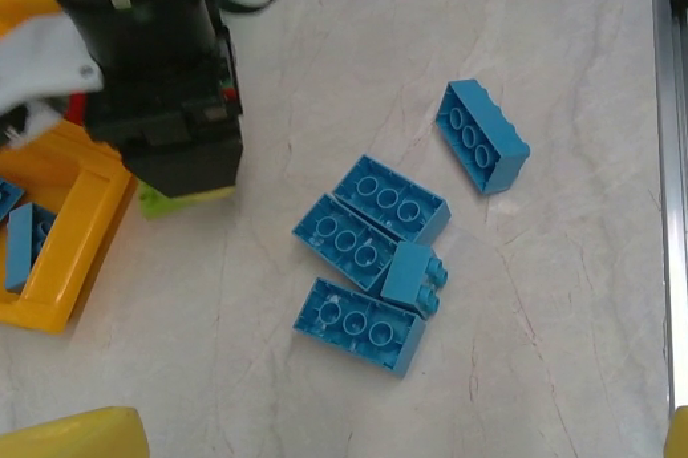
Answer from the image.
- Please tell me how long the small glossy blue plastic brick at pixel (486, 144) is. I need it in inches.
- 2.7 in.
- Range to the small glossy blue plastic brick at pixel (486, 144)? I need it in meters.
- 0.294 m.
